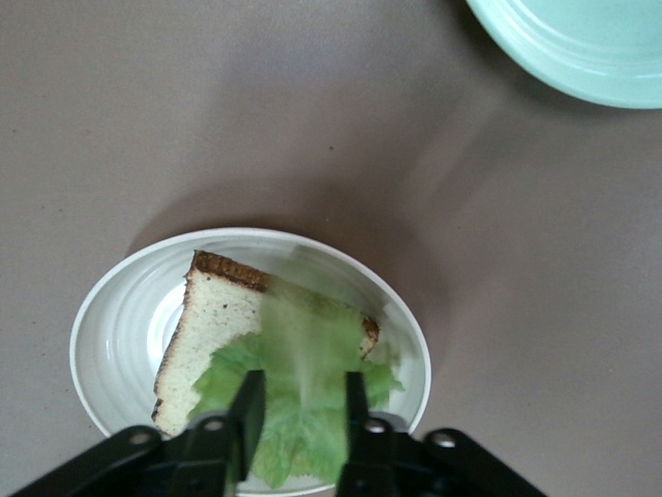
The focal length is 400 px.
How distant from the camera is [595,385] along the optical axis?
10.21 inches

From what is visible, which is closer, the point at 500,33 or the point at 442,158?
the point at 500,33

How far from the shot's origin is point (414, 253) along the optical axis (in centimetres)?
21.5

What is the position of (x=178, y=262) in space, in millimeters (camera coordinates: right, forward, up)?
(-78, 201, -6)

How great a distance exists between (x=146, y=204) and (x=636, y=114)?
0.24 metres

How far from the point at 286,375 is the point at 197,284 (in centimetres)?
6.4

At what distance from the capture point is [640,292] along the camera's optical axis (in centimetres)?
22.7

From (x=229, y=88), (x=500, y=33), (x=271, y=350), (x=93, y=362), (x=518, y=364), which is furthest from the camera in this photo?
(x=518, y=364)

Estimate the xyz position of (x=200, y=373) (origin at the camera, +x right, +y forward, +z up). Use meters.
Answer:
(-0.077, 0.229, -0.071)

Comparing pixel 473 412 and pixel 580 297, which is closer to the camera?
pixel 580 297

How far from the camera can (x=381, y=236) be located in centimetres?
21.0

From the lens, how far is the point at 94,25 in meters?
0.17

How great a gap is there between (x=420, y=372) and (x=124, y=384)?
17.4cm

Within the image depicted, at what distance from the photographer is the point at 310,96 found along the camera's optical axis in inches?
7.05

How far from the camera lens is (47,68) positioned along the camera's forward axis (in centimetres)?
17.3

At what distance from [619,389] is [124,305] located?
31.0 centimetres

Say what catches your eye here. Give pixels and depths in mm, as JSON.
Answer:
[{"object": "lettuce leaf", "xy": [300, 393], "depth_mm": 182}, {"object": "bread", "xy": [212, 321], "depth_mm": 212}]

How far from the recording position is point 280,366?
7.44 inches
